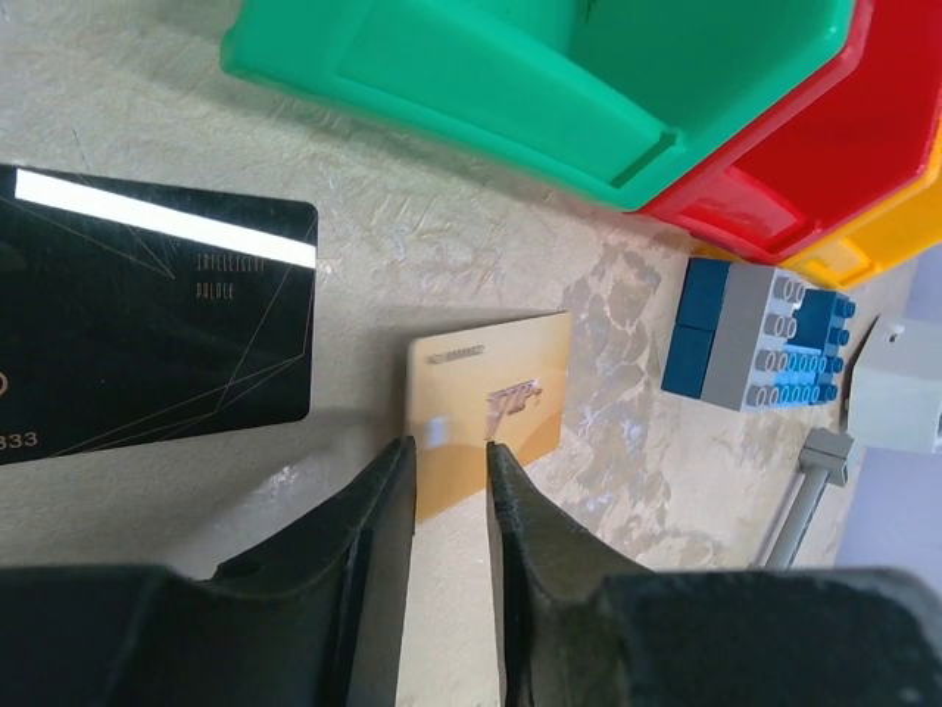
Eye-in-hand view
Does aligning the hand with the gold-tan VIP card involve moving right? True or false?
true
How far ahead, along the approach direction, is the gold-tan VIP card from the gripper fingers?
0.034 metres
